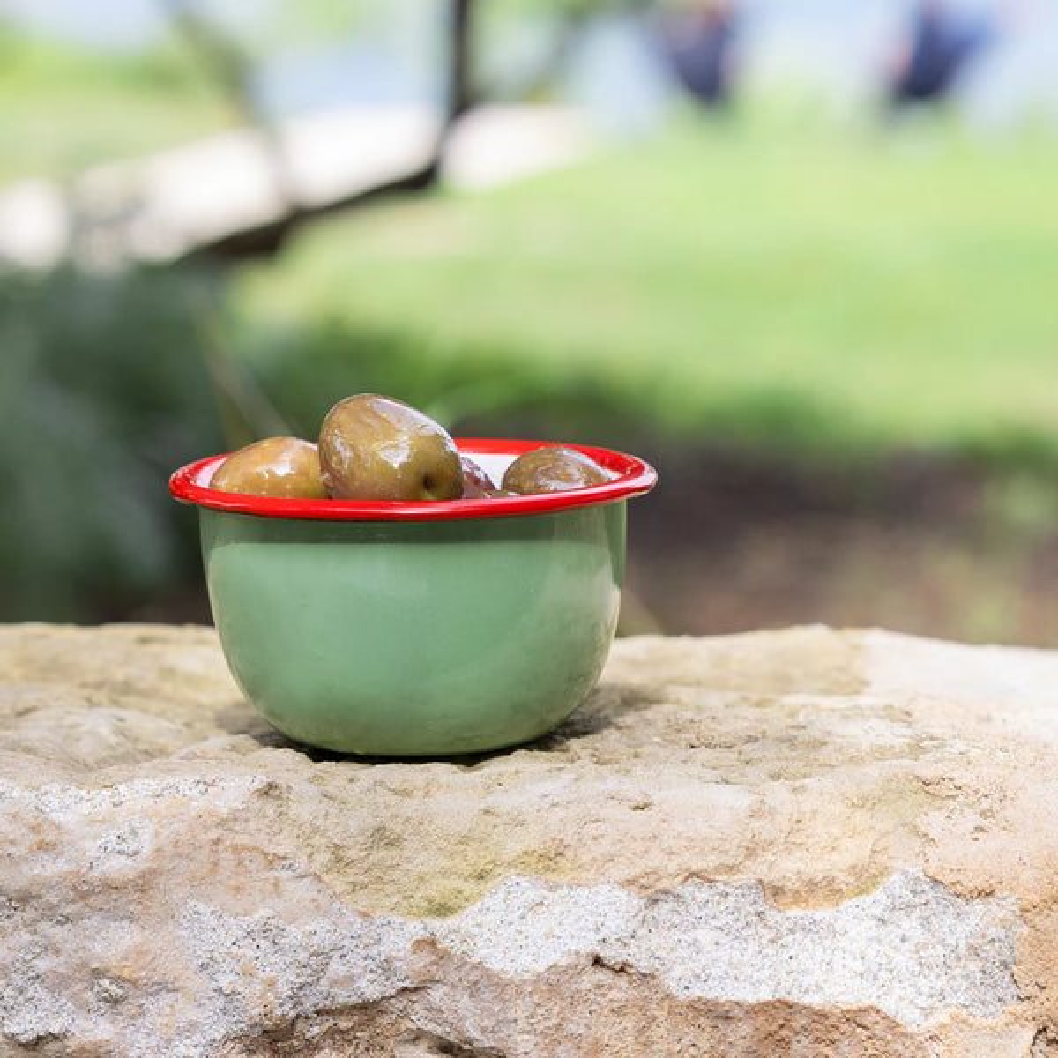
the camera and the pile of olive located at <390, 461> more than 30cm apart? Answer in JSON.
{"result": true}
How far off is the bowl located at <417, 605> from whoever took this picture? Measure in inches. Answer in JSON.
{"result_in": 17.6}
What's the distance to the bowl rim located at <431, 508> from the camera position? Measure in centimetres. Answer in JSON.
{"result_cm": 43.8}
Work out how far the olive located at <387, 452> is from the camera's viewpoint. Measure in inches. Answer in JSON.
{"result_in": 17.7}
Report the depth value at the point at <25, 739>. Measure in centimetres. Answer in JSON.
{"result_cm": 46.9}
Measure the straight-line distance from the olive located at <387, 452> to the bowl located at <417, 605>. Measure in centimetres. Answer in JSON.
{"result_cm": 3.2}
